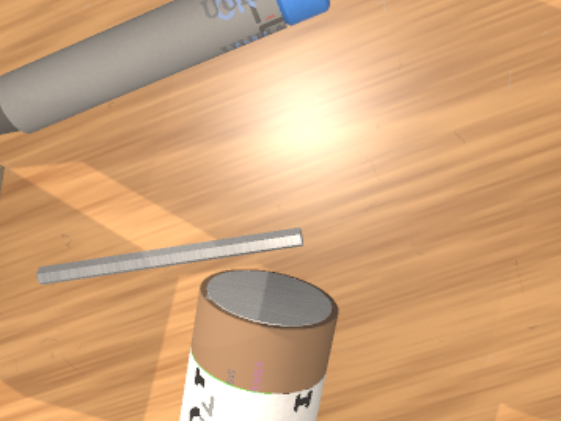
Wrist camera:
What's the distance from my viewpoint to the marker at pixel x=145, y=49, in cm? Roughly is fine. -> Its depth is about 12 cm.
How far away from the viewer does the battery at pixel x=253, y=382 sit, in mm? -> That's 121 mm.
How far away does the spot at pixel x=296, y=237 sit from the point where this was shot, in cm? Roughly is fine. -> Close to 14 cm.
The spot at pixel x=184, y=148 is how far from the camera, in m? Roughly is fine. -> 0.14 m.
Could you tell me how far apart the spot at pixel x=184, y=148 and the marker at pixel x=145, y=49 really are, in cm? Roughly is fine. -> Estimated: 3 cm.
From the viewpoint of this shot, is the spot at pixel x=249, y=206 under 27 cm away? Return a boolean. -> true
